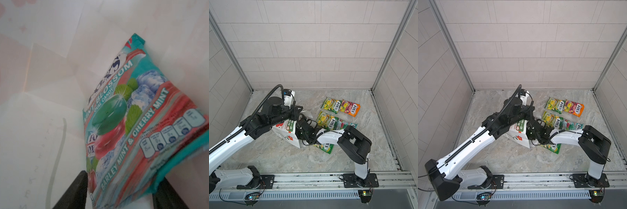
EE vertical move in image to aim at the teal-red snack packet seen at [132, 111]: up
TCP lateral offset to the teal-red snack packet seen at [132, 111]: 1.2 centimeters right
